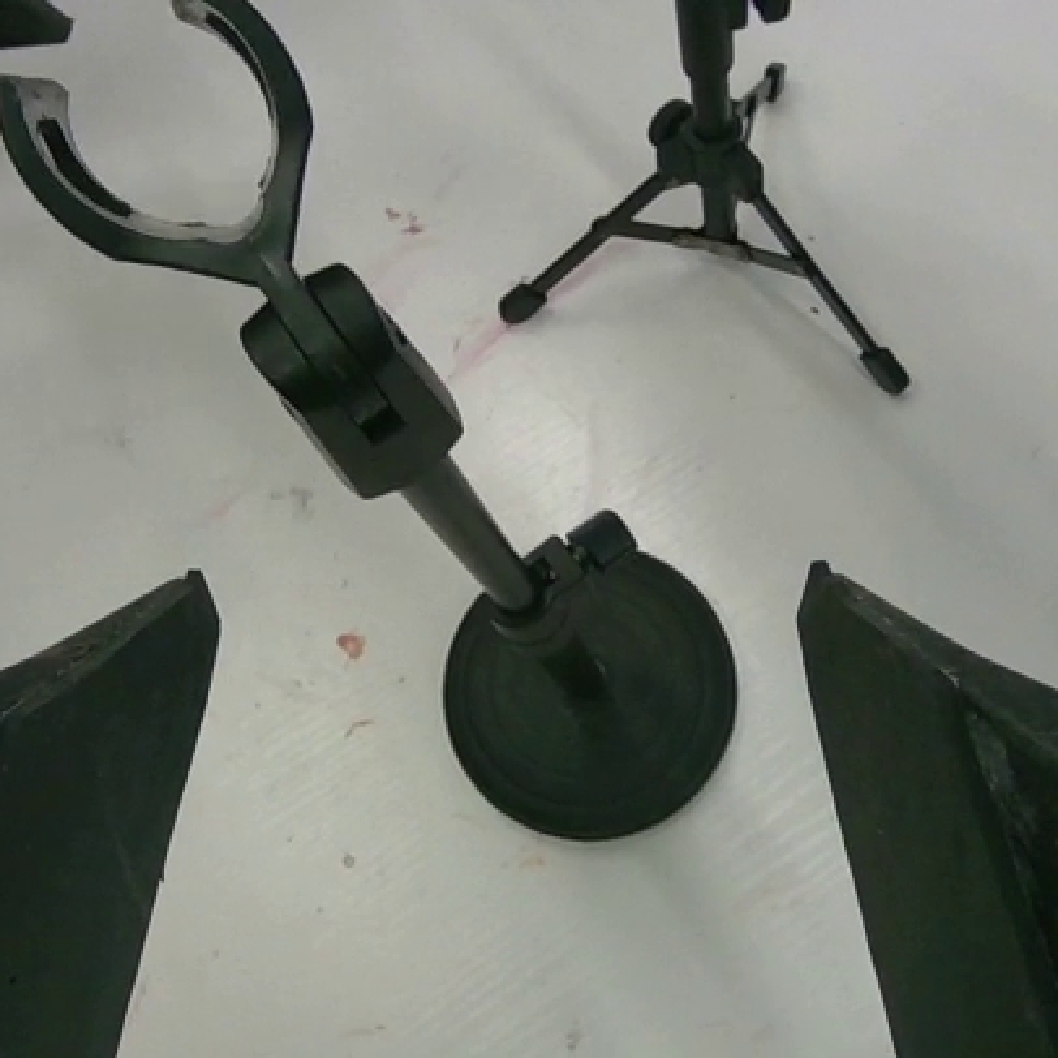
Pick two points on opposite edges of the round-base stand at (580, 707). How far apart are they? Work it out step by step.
Actual size ≈ 11.3 cm
Opposite edges: (455, 745), (733, 663)
Apparent size = √((733 − 455)² + (745 − 663)²) = 290 px
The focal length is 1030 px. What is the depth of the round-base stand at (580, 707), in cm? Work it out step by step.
Distance from the camera = focal length × actual size / apparent size = 1030 × 11.3 / 290 = 40.1 cm
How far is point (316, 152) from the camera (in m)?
0.54
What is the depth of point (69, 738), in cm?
10.3
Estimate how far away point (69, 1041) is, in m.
0.10
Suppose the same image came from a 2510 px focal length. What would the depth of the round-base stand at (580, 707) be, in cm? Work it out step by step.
Distance from the camera = focal length × actual size / apparent size = 2510 × 11.3 / 290 = 97.8 cm
